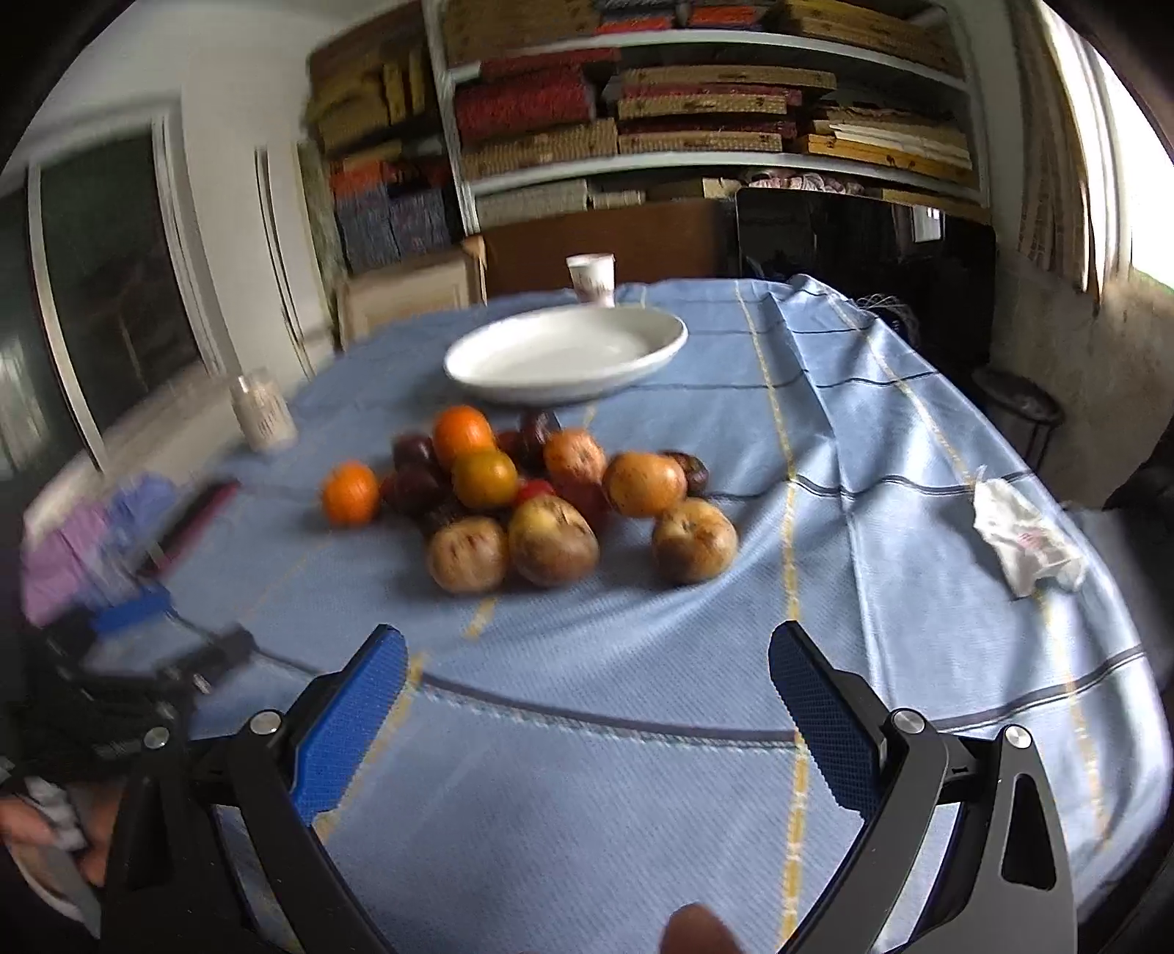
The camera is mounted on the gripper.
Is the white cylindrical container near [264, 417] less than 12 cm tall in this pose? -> yes
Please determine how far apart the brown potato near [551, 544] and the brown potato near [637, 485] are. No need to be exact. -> about 5 cm
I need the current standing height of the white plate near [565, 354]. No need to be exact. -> about 4 cm
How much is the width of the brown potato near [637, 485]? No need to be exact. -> about 4 cm
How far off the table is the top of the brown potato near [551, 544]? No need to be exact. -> about 4 cm
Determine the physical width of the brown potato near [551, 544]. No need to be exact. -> about 4 cm
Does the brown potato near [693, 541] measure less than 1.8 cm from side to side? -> no
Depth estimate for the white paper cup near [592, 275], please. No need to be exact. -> about 62 cm
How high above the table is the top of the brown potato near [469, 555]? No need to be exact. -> about 3 cm
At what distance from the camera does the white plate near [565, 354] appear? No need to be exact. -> about 50 cm
